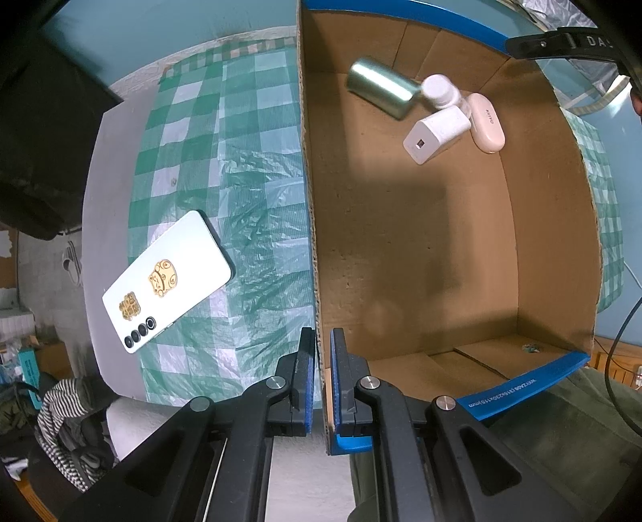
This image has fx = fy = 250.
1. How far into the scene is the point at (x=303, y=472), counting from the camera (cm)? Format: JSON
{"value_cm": 49}
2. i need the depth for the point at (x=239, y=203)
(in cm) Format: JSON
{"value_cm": 20}
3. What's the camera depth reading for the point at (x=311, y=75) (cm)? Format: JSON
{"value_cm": 20}
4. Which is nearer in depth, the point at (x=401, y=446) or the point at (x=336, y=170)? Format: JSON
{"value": "point at (x=401, y=446)"}
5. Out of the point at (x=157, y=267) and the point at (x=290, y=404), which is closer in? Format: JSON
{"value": "point at (x=290, y=404)"}
